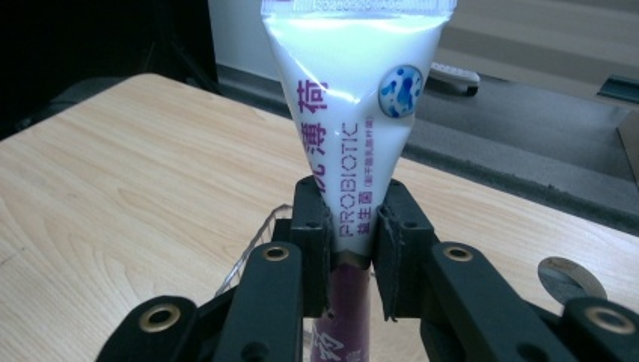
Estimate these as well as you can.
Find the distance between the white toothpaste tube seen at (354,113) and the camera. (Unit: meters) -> 0.077 meters
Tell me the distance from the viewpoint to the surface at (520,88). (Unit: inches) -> 68.3 inches
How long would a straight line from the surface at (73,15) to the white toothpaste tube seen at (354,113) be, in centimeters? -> 145.9 centimeters
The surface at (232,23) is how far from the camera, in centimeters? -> 135.9 centimeters
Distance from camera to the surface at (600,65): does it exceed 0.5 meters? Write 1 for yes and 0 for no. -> 1
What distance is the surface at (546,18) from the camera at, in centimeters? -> 96.4 centimeters
